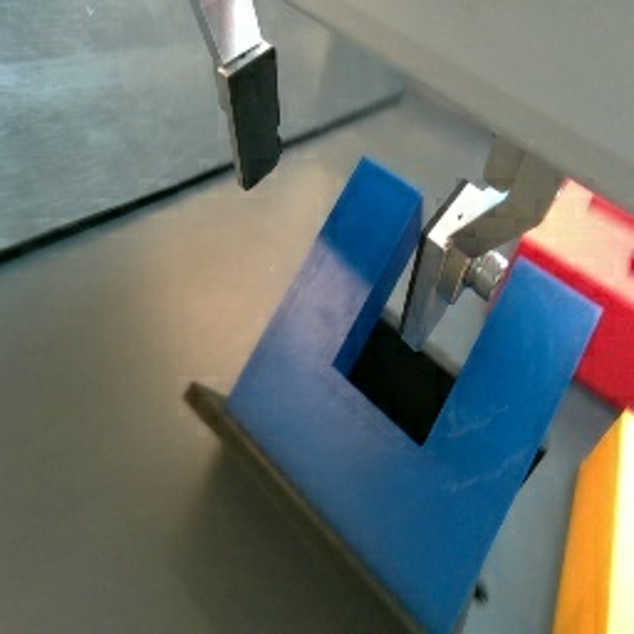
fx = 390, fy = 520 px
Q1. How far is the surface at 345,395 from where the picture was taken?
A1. ~0.145 m

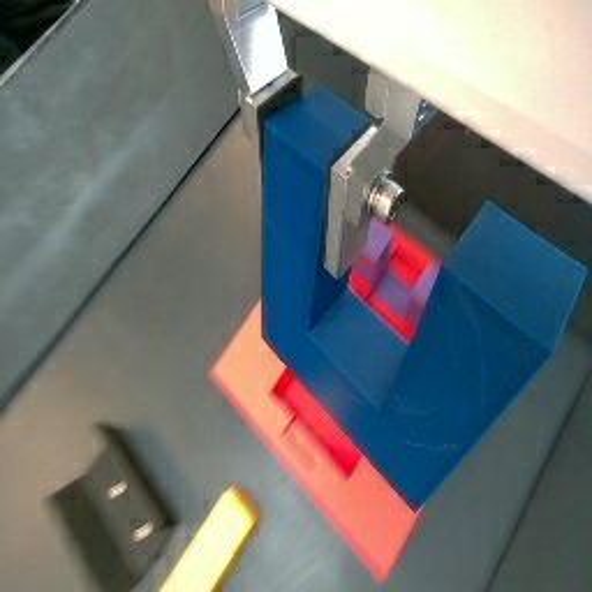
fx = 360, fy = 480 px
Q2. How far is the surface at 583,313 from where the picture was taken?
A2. ~0.392 m

